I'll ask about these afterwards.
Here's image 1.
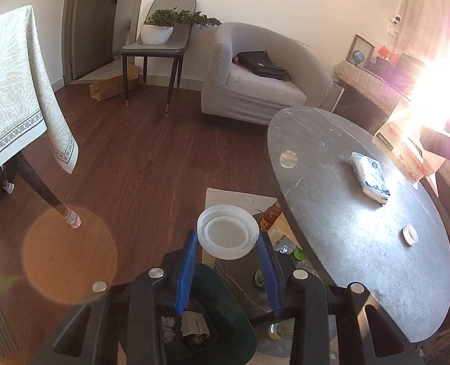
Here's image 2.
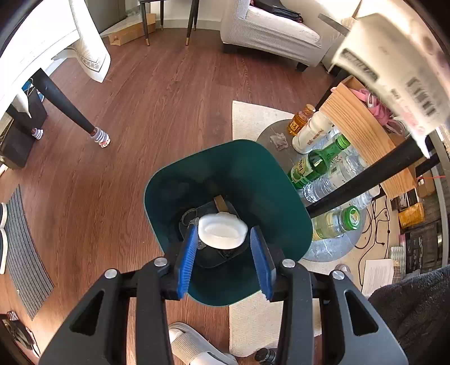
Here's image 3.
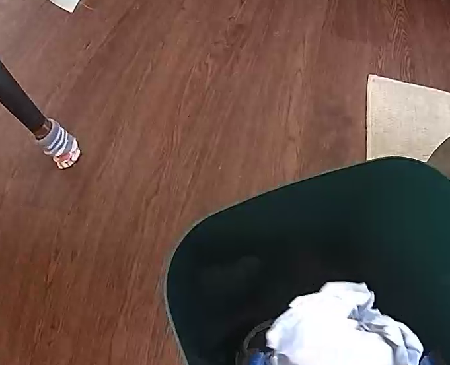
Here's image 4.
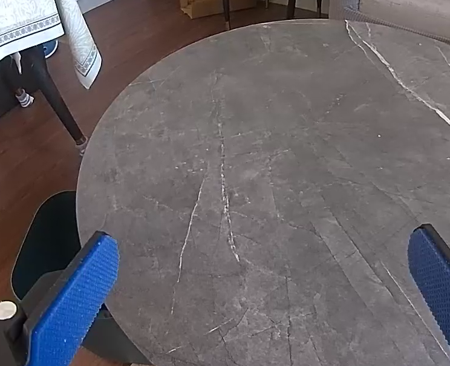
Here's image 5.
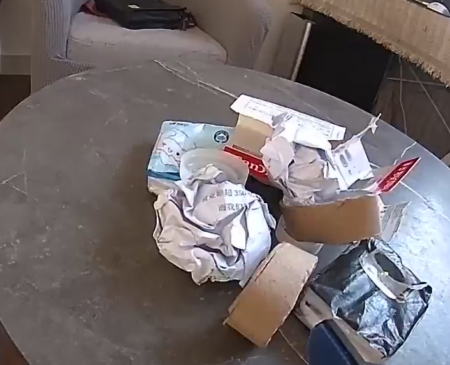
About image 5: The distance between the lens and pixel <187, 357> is 15.2 centimetres.
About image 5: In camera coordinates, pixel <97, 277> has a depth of 17.2 centimetres.
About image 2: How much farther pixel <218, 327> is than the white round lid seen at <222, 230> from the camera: 27.0 centimetres.
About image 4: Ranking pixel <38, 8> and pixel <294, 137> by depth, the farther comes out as pixel <38, 8>.
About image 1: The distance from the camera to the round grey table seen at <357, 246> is 14.8 centimetres.
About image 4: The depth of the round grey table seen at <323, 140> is 29.5 centimetres.
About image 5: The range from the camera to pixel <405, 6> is 106.0 centimetres.
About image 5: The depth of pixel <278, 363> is 16.1 centimetres.
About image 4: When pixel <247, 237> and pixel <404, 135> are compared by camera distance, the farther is pixel <404, 135>.
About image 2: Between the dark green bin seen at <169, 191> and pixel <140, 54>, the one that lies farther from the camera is pixel <140, 54>.
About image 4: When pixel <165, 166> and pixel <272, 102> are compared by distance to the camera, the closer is pixel <165, 166>.
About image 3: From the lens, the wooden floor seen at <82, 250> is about 57.2 centimetres away.
